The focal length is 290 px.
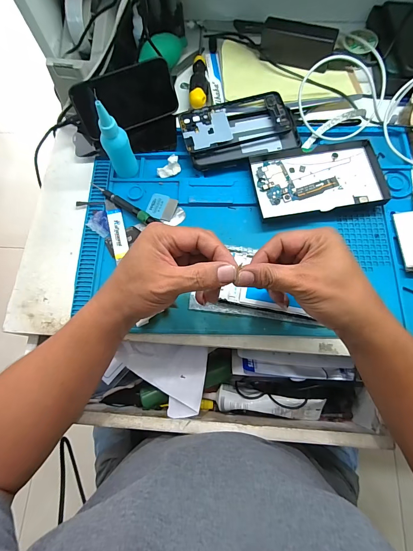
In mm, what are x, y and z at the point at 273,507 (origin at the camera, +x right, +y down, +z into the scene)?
(61, 211, 263)

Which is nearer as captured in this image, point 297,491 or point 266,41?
point 297,491

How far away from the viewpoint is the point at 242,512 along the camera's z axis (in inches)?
10.21

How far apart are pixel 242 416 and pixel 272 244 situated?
0.855 feet

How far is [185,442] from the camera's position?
0.329 metres

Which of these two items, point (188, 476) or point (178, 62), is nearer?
point (188, 476)

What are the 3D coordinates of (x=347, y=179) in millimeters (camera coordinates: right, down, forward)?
(206, -139, 421)

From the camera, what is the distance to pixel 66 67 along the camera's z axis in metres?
0.405

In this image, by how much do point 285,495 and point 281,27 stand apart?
62.6 centimetres

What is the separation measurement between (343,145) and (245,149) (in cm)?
14.9

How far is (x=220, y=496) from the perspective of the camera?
0.886ft

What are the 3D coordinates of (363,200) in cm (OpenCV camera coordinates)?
(22.1, -10.5, 40.7)

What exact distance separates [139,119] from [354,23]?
43.8 centimetres

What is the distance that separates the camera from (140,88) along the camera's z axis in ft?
1.448

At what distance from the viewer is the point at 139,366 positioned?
40.4 cm

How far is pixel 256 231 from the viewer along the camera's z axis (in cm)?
40.9

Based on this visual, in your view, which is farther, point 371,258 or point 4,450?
point 371,258

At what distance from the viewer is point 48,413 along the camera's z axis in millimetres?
281

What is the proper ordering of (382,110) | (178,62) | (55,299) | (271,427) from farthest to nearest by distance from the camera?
(178,62)
(382,110)
(55,299)
(271,427)

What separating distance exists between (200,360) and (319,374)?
0.538 ft

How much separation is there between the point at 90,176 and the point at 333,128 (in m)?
0.383

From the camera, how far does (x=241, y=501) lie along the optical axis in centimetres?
26.6

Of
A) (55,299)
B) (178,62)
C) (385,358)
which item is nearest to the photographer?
(385,358)
